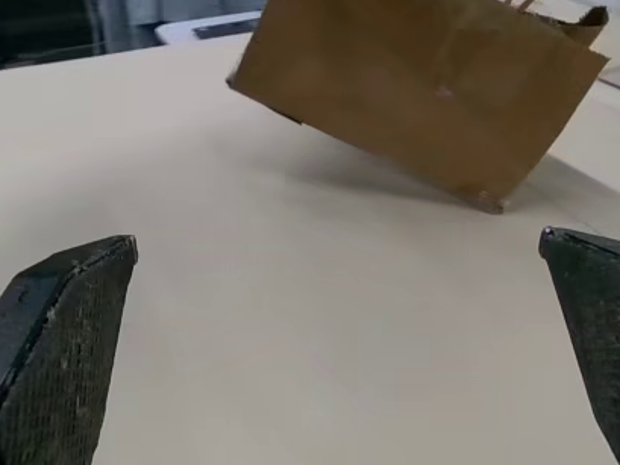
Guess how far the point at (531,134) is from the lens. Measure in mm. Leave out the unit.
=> 382
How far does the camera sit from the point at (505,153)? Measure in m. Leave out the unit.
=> 0.391
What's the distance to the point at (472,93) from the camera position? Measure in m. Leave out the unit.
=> 0.373
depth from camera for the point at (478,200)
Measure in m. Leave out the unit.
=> 0.415
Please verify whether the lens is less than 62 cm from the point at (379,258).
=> Yes.
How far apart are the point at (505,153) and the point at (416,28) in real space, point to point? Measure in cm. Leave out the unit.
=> 10.1
